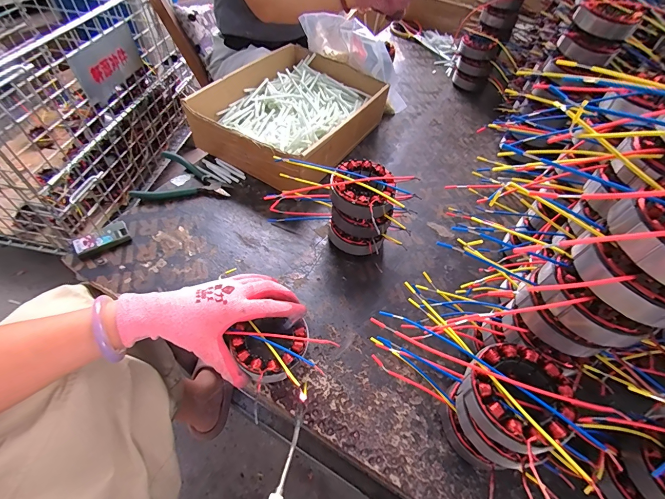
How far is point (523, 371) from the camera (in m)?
0.274
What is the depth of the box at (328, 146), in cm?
63.5
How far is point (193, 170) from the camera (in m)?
0.533
